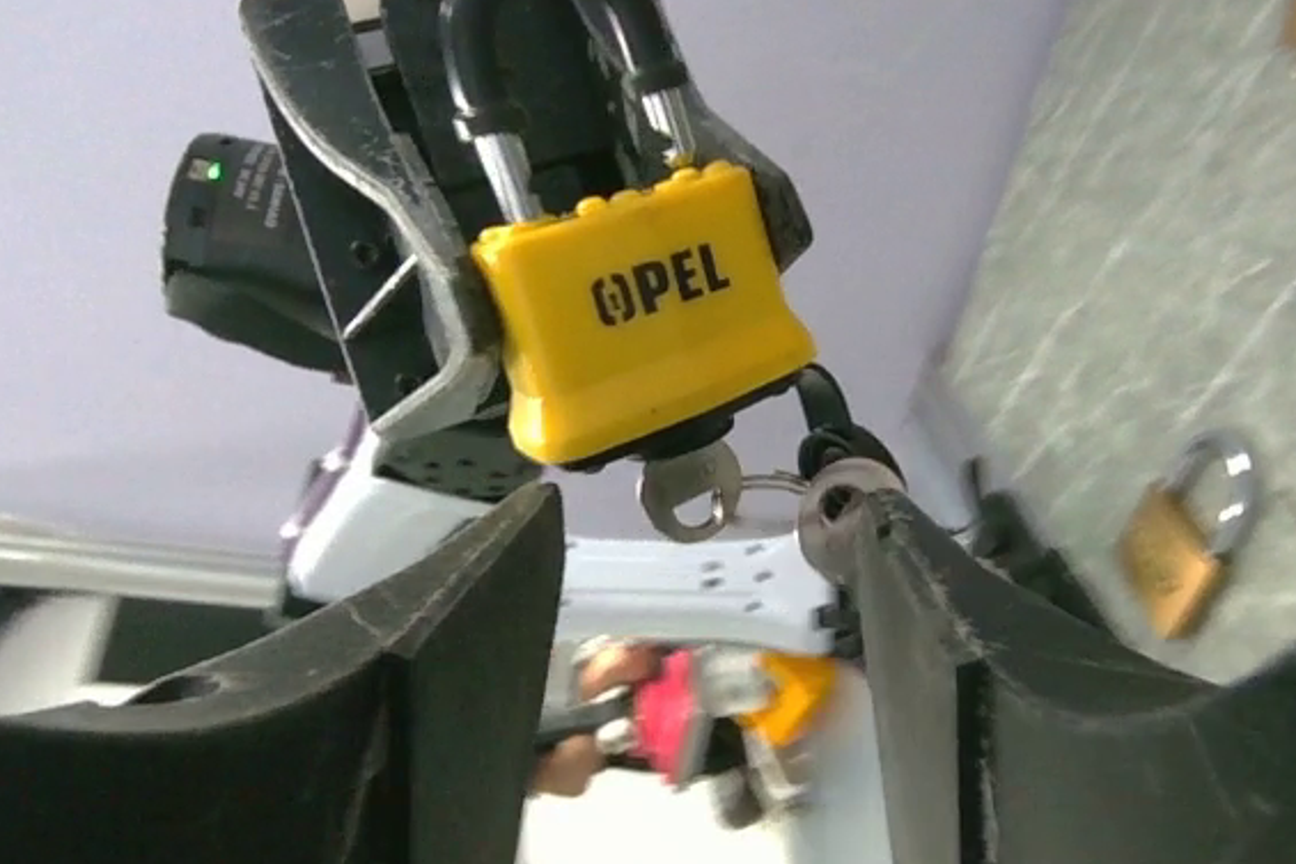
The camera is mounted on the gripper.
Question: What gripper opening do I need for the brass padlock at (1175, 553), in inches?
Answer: ~2 inches.

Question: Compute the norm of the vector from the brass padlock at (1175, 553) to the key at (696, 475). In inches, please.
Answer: ~16 inches.

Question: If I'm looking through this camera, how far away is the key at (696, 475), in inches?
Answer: ~6 inches.

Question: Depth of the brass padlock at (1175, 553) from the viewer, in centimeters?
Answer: ~49 centimeters.

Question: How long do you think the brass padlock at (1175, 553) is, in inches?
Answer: ~4 inches.

